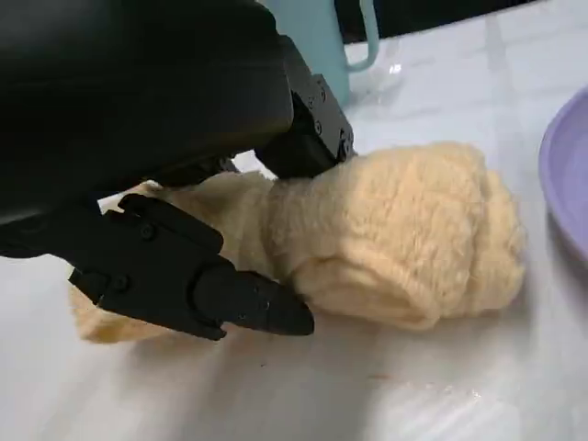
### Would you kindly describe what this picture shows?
A black robotic gripper is holding a rolled, pale yellow towel on a white surface, with a light teal mug behind it and part of a purple round object at the right edge.

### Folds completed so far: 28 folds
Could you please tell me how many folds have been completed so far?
So far, 28 folds have been completed.

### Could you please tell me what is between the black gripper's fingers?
A pale yellow towel

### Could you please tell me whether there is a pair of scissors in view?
No, there are no scissors in view.

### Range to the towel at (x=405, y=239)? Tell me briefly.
The towel at (x=405, y=239) is at a depth of 0.101 metres.

